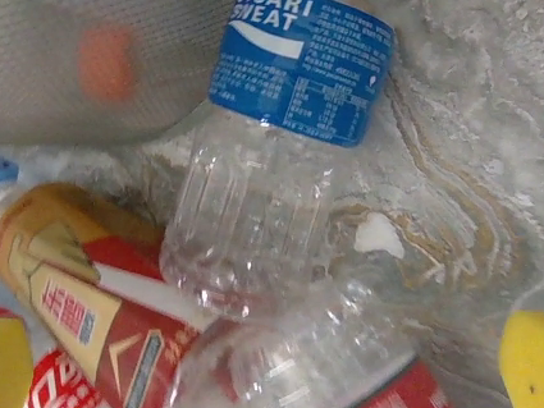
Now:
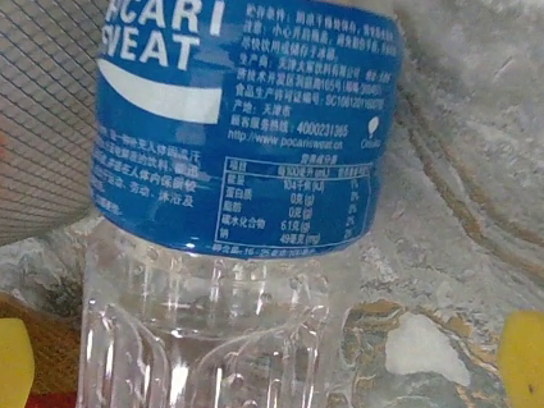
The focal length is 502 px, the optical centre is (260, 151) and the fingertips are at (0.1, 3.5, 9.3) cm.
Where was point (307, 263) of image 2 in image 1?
[325, 146]
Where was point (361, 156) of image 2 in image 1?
[364, 95]
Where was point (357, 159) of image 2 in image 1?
[361, 95]
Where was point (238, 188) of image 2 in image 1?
[302, 93]
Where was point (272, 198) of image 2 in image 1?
[317, 102]
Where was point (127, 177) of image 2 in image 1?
[243, 81]
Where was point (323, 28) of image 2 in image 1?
[357, 23]
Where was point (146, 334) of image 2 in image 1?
[233, 171]
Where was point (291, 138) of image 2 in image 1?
[332, 73]
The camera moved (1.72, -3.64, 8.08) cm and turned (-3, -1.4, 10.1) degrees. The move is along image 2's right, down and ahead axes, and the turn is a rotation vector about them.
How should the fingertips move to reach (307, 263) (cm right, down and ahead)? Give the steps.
Match in image 1: (325, 146)
Lens distortion: small
With the camera's turn undone = (325, 146) rotated by (3, 1.4, -10.1) degrees = (333, 107)
Shift in y = 107 - 263 = -156 px
Pixels from centre = 107 - 151 = -44 px
Depth = (focal length × move down - pixels from centre × move ahead) / shift = (502 × (-3.64) - (-44) × 8.08) / (-156) = (-1827.28 - (-355.52)) / (-156) = -1471.76 / (-156) = 9.4 cm
Right of the camera = (x - centre x) × depth / focal length = (307 - 260) × 9.4 / 502 = 0.9 cm
Down from the camera = (y - centre y) × depth / focal length = (263 - 151) × 9.4 / 502 = 2.1 cm
From the fingertips = (right, down, depth) - fingertips = (0.9, 2.1, 9.4) - (0.1, 3.5, 9.3) = (0.8, -1.4, 0.1) cm
Between the fingers? maybe
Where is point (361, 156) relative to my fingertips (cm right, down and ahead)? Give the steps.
Match in image 1: (364, 95)
Lens distortion: small
With the camera's turn undone = (364, 95) rotated by (3, 1.4, -10.1) degrees = (364, 49)
Shift in y = 49 - 156 = -107 px
Pixels from centre = 49 - 151 = -102 px
Depth = (focal length × move down - pixels from centre × move ahead) / shift = (502 × (-3.64) - (-102) × 8.08) / (-107) = (-1827.28 - (-824.16)) / (-107) = -1003.12 / (-107) = 9.4 cm
Right of the camera = (x - centre x) × depth / focal length = (361 - 260) × 9.4 / 502 = 1.9 cm
Down from the camera = (y - centre y) × depth / focal length = (156 - 151) × 9.4 / 502 = 0.1 cm
From the fingertips = (right, down, depth) - fingertips = (1.9, 0.1, 9.4) - (0.1, 3.5, 9.3) = (1.8, -3.4, 0.1) cm
Between the fingers? no
